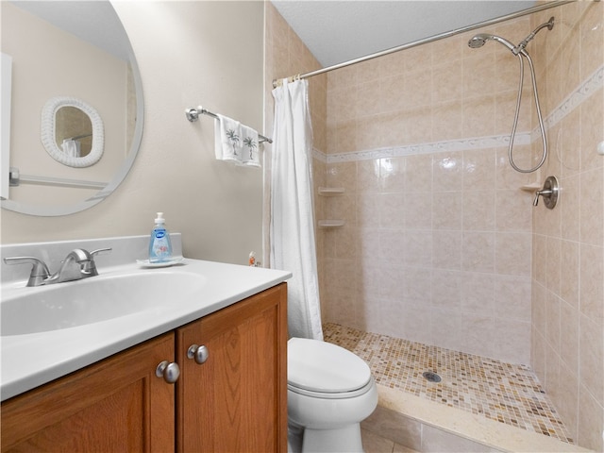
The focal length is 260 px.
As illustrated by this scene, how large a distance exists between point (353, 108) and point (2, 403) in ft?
7.81

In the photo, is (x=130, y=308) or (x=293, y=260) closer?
(x=130, y=308)

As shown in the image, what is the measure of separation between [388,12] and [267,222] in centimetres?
151

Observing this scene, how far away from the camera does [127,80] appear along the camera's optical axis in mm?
879

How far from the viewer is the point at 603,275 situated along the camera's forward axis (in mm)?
922

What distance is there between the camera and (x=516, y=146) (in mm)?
1676

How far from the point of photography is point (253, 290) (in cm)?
62

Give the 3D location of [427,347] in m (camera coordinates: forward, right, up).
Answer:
(1.91, 0.92, -0.90)

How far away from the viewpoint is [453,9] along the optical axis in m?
1.61

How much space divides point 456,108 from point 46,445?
2.35 metres

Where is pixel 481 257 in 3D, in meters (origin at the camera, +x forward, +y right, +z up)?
(1.78, 1.24, -0.21)

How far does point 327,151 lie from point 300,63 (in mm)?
701

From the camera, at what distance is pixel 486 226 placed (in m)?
1.76

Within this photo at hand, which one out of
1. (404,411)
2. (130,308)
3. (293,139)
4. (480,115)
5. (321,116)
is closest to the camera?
(130,308)

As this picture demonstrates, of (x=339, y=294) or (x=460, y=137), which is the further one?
(x=339, y=294)

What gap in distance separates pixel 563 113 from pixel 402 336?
167 centimetres

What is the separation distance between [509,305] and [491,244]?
0.41 m

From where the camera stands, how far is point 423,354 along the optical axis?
182 centimetres

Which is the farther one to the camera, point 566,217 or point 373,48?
point 373,48

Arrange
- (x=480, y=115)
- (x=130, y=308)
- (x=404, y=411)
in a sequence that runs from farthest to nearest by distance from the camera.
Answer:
1. (x=480, y=115)
2. (x=404, y=411)
3. (x=130, y=308)

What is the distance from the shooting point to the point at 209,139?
1.18 m

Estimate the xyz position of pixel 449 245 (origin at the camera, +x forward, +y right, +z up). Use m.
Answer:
(1.86, 1.06, -0.14)

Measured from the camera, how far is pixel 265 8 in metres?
1.53
